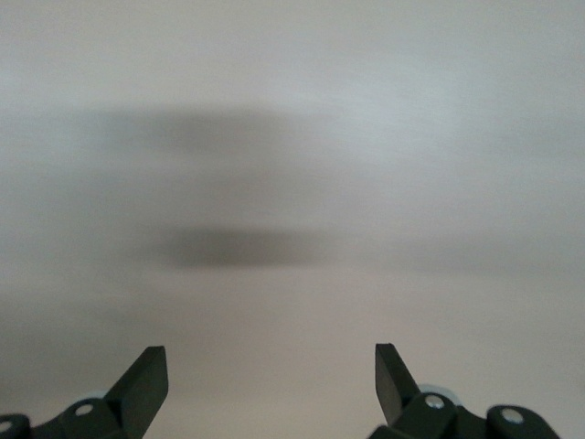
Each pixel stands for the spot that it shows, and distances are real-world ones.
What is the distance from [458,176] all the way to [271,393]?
262 mm

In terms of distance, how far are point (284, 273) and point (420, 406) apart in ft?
0.694

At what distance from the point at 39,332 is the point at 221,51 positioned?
0.981 ft

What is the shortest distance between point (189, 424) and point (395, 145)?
12.98 inches

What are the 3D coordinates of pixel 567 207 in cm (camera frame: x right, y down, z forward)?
(22.6, -1.1, 29.1)

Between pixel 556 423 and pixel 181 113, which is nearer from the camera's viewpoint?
pixel 181 113

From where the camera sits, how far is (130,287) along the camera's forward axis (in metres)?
0.312

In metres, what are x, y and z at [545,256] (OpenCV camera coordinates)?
(0.216, 0.031, 0.303)

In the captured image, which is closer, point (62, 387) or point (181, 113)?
point (181, 113)

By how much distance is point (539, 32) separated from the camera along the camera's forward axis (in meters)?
0.255

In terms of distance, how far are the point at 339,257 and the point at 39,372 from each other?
0.306 metres

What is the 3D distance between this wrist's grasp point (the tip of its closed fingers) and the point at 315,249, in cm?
14.6

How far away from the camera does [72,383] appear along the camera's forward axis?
0.338 meters

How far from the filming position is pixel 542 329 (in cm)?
32.3

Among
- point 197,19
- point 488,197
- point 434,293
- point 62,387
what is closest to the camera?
point 197,19

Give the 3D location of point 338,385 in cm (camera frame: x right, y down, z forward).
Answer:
(4.2, 15.8, 33.9)

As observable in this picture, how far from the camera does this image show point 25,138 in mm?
277

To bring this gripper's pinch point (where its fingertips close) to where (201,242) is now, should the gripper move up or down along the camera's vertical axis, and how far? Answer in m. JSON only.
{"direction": "up", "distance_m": 0.041}

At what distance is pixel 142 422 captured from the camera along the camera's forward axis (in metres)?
0.124

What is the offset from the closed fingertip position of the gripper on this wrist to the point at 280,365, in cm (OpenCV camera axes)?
(-0.3, 7.7, 16.9)

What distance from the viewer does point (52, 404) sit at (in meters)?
0.344

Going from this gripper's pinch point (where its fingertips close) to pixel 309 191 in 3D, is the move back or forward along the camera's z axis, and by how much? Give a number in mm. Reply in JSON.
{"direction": "forward", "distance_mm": 125}

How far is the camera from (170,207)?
11.50 inches

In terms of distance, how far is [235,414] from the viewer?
1.142ft

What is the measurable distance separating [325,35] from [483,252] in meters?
0.220

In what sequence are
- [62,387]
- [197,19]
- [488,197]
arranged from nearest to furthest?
1. [197,19]
2. [488,197]
3. [62,387]

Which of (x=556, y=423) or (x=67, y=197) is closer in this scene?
(x=67, y=197)
